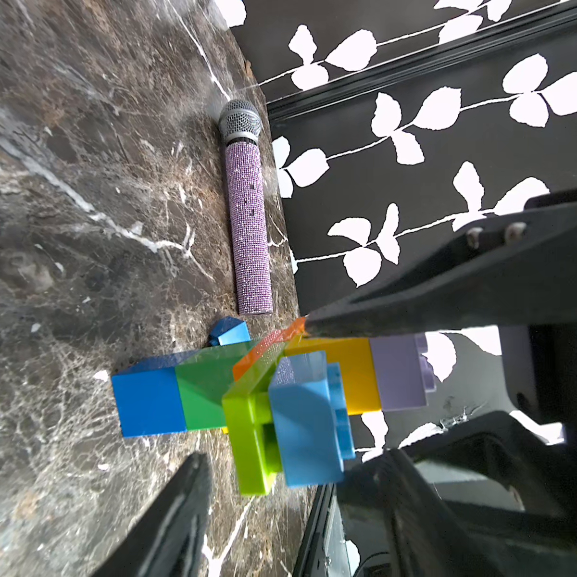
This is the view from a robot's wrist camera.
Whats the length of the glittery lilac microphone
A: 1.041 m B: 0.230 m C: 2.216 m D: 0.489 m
B: 0.230 m
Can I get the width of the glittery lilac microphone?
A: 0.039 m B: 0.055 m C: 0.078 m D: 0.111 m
A: 0.039 m
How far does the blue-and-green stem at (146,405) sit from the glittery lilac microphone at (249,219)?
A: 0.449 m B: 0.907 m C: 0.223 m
C: 0.223 m
